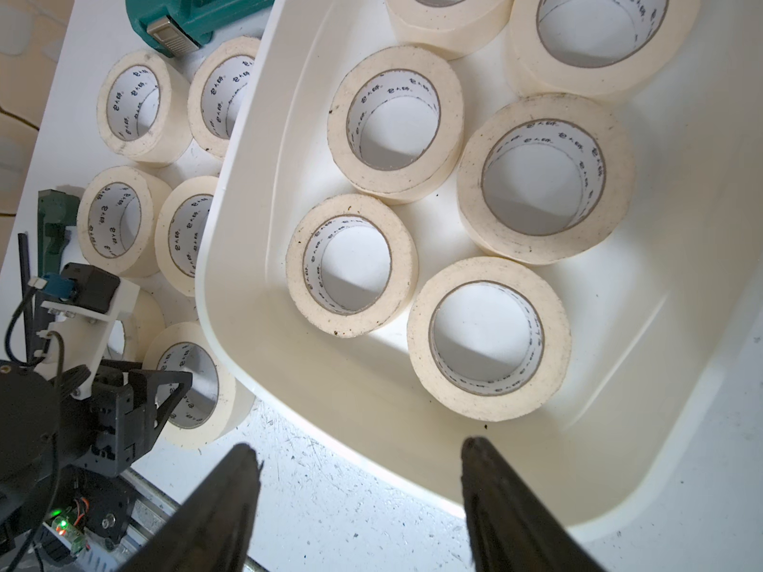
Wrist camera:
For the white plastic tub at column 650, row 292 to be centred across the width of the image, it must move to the left.
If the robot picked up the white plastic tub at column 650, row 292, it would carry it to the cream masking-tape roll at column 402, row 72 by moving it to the left in the frame.
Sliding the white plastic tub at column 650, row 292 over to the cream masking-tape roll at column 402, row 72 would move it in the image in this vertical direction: up.
